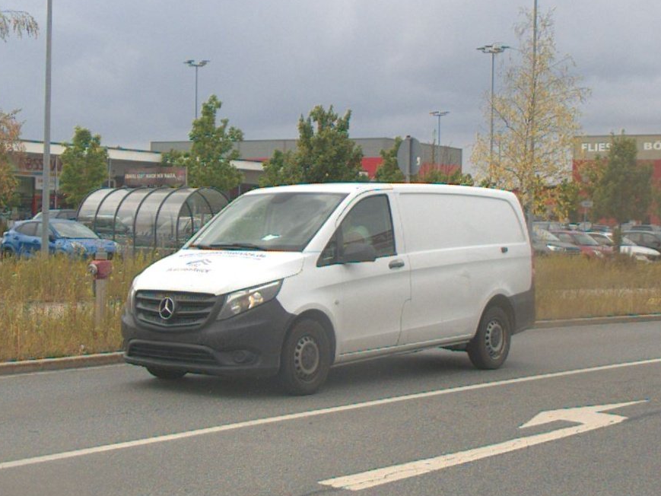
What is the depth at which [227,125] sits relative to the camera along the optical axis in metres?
52.6

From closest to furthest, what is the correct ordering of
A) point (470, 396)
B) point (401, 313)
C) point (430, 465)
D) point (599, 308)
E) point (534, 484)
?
point (534, 484), point (430, 465), point (470, 396), point (401, 313), point (599, 308)

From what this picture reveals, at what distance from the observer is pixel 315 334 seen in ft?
36.0

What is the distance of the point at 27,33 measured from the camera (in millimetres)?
20510

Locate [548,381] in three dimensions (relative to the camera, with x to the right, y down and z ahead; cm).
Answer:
(206, 121, 1194)

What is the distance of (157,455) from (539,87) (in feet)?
89.8

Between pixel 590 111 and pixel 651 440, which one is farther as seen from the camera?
pixel 590 111

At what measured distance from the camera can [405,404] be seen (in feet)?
33.6

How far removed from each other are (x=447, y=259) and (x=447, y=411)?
2.88 m

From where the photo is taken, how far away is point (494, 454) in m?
8.10

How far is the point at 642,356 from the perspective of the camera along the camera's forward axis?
1479 centimetres

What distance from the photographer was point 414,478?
7.32 m

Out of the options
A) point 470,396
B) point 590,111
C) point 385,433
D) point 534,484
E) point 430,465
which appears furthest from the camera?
point 590,111

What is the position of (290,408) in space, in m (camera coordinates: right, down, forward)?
(-0.32, 1.23, 9.96)

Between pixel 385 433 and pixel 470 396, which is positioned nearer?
pixel 385 433

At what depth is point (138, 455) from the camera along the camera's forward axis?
25.6 feet

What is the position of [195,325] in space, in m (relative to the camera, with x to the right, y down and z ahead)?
(-1.23, 0.68, 11.21)

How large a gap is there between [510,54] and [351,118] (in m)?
5.27

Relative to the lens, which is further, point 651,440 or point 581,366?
point 581,366

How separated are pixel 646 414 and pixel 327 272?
3.00 metres

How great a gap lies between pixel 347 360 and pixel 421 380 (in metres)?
1.00

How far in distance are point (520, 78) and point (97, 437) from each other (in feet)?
85.9

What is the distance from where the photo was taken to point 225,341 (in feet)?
35.7
